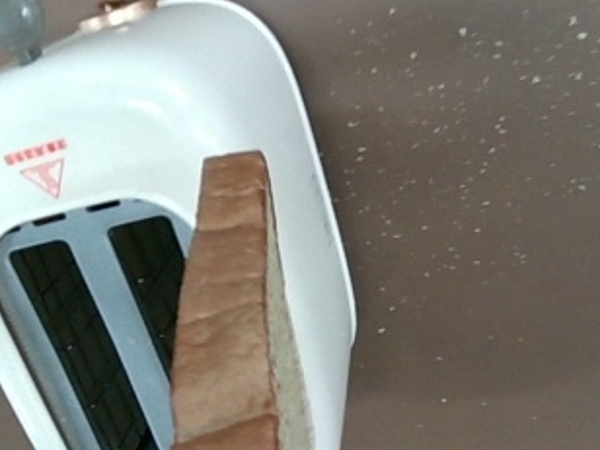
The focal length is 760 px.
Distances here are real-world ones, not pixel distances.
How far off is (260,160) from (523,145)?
25.6 centimetres

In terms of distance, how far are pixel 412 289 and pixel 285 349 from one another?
0.953 ft

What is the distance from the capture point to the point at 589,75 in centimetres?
39.1

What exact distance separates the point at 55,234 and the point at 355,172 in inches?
7.56

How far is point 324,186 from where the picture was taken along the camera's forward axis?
403 millimetres

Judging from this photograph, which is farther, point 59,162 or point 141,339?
point 141,339

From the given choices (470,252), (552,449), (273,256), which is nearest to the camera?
(273,256)

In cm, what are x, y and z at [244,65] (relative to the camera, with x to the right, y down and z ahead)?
(-2.3, -6.5, 31.6)

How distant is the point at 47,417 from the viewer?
0.991ft

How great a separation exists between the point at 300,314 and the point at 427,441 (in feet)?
0.71

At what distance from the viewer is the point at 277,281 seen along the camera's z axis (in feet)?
0.58

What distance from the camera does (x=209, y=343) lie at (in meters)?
0.14

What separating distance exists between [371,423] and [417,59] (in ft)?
0.76

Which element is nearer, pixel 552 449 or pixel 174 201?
pixel 174 201

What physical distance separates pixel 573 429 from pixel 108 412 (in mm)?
302

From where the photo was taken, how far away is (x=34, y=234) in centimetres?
27.5

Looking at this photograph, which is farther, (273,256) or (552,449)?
(552,449)

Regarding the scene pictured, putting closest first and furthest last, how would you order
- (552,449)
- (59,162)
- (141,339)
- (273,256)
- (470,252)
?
1. (273,256)
2. (59,162)
3. (141,339)
4. (470,252)
5. (552,449)

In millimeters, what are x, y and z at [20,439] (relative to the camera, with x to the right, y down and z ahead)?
(-195, 149, 512)

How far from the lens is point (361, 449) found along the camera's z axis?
490 mm

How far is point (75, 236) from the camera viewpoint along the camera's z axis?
27.3 centimetres

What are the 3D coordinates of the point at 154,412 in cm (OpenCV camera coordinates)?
(-5.9, 7.6, 30.1)

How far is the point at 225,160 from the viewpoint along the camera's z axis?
0.19 metres
